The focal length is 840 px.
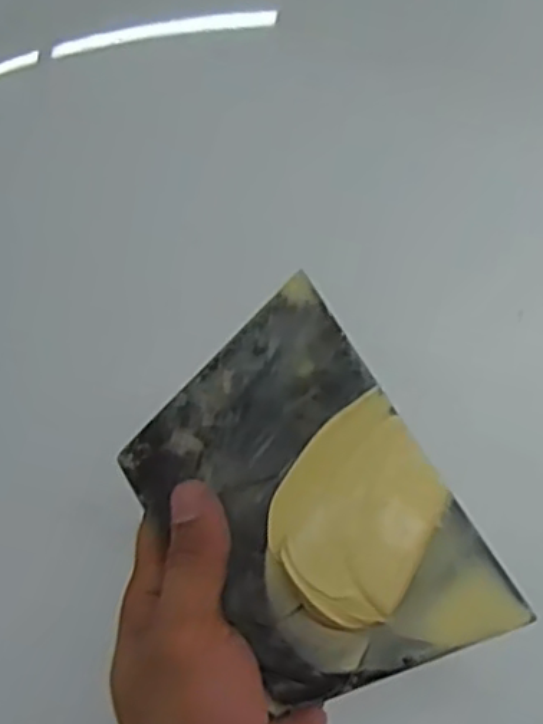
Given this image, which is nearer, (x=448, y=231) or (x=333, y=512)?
(x=333, y=512)

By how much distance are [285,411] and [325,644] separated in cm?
8.3

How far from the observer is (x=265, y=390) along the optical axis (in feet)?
1.013

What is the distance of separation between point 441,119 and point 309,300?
24.89 inches

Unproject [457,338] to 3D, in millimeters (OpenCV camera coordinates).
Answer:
(202, -24, 909)

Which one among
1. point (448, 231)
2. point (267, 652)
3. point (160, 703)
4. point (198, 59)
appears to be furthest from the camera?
point (448, 231)

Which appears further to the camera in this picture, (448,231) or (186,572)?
(448,231)

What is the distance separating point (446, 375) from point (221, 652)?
2.293 feet

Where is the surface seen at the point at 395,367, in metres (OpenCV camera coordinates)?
(0.136, 0.007, 0.914)

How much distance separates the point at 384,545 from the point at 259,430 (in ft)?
0.210

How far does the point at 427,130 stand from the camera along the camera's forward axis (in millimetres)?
882

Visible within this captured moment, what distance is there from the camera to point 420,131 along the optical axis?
0.884 metres

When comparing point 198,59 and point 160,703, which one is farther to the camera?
point 198,59

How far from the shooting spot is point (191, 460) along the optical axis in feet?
1.012

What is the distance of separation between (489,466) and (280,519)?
2.188 feet

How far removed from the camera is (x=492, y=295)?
2.971ft

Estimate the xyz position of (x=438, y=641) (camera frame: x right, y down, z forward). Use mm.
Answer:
(55, 92, 267)

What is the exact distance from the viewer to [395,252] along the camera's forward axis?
0.915 meters

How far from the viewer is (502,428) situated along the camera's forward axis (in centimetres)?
90.4

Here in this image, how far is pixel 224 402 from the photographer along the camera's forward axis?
0.312 metres

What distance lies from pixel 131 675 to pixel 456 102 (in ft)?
2.443

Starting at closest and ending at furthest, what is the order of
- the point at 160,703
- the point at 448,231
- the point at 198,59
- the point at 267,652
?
the point at 160,703
the point at 267,652
the point at 198,59
the point at 448,231

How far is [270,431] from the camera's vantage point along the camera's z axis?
0.305 m
